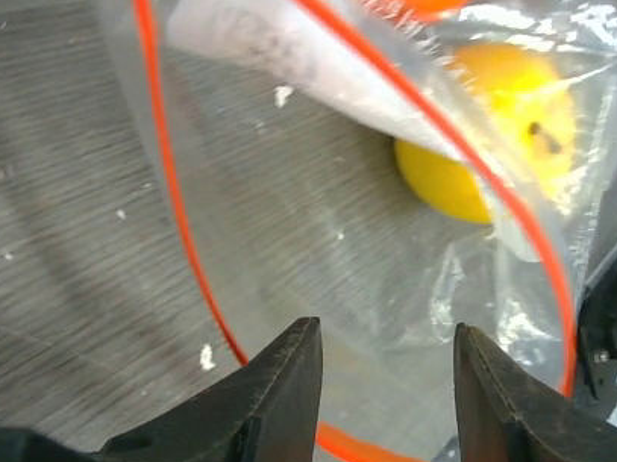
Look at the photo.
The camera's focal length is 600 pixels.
| claw tip to the paper slip located at (273, 43) distance (mm) | 72 |
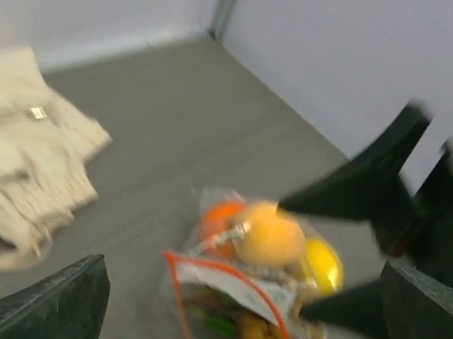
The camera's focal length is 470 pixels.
| claw tip to the yellow lemon located at (321, 266) distance (mm) | 443 |
